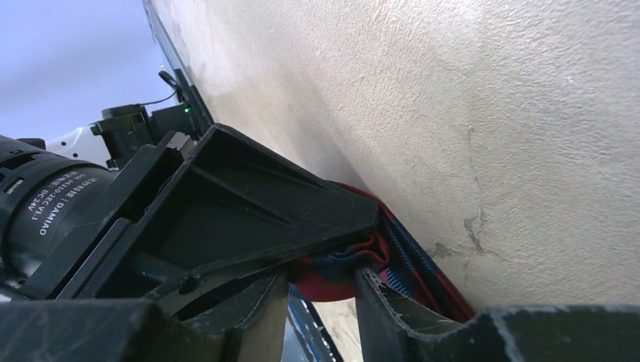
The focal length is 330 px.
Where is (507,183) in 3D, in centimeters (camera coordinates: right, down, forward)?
(5.0, 0.0, 9.0)

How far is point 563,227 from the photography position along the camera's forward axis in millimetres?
80

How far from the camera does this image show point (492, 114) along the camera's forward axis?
3.41 inches

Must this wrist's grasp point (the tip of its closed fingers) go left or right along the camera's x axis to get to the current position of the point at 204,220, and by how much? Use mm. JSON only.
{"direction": "left", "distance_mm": 46}

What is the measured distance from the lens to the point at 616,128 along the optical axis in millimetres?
64

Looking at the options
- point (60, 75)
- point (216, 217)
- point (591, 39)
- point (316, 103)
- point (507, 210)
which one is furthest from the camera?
point (60, 75)

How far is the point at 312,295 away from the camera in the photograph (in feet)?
0.497

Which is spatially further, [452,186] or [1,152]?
[1,152]

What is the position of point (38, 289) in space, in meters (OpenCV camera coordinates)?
(-0.092, 0.034, 0.104)

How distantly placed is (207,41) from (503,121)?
0.331 metres

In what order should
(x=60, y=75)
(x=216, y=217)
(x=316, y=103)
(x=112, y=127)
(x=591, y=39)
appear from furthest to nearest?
1. (x=60, y=75)
2. (x=112, y=127)
3. (x=316, y=103)
4. (x=216, y=217)
5. (x=591, y=39)

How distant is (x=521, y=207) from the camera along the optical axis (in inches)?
3.48

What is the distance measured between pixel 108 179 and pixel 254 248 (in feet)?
0.253

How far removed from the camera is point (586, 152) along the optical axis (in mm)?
70

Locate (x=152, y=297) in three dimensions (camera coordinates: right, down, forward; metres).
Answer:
(-0.056, 0.036, 0.105)

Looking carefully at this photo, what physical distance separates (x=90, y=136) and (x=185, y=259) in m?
0.410

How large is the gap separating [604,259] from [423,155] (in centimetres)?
5.8

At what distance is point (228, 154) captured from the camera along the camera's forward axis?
0.477ft

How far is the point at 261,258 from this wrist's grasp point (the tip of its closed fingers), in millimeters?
32

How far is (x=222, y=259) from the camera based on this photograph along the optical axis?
4.82 inches

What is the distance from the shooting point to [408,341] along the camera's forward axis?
4.8cm

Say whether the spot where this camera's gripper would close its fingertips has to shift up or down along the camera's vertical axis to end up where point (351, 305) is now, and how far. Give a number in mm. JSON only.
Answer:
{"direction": "down", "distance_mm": 52}

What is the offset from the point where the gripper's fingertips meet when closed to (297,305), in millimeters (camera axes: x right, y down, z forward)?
(-30, 104, 233)

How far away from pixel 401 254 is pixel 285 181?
0.059 meters

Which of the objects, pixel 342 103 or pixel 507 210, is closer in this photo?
pixel 507 210

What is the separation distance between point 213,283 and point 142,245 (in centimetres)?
2.8

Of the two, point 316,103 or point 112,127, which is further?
point 112,127
